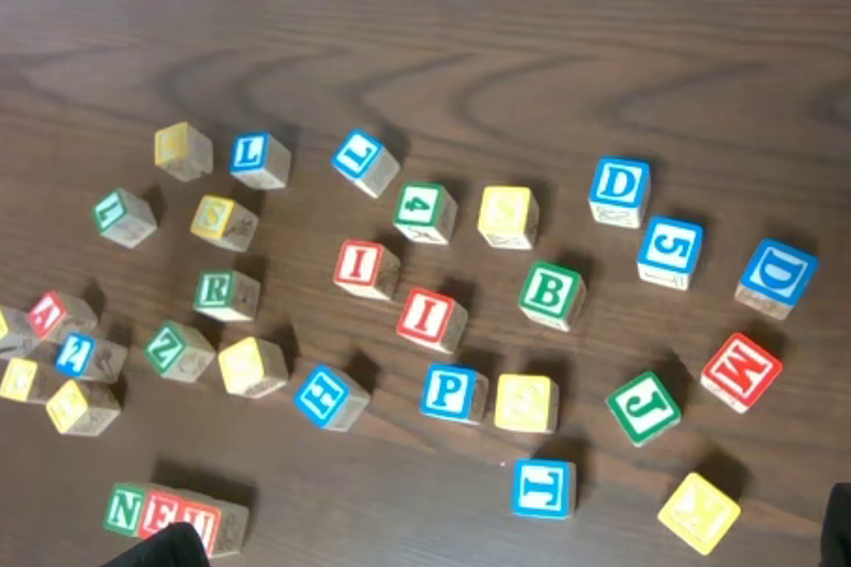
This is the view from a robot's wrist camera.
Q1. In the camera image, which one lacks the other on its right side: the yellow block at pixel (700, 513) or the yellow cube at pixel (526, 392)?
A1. the yellow block

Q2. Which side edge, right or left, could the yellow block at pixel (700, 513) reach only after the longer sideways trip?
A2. left

